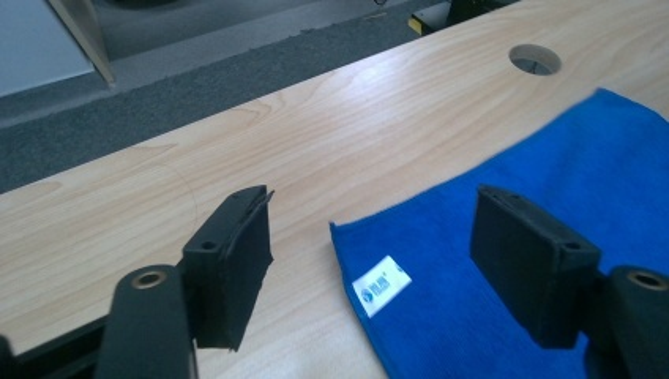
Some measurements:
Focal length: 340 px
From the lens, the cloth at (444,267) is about 21.2 centimetres away.
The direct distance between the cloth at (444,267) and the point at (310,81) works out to 20.1 centimetres.
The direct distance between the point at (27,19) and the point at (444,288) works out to 131.7 centimetres.
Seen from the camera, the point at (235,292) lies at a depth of 7.5 centimetres.
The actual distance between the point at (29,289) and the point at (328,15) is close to 146.1 centimetres.
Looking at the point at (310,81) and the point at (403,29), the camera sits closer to the point at (310,81).
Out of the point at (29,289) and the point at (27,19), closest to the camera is the point at (29,289).
